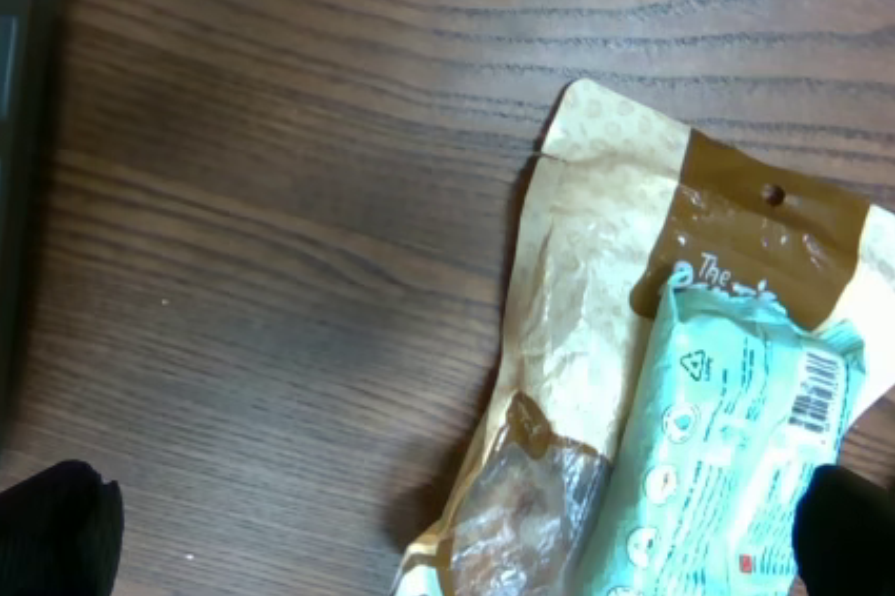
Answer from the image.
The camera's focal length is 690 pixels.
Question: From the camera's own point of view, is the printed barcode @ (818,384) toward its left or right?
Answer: right

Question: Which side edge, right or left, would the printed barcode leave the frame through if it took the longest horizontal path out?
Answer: left

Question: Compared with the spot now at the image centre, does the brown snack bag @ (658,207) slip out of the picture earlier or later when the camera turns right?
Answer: later

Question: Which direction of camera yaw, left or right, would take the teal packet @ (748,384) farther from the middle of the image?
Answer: left

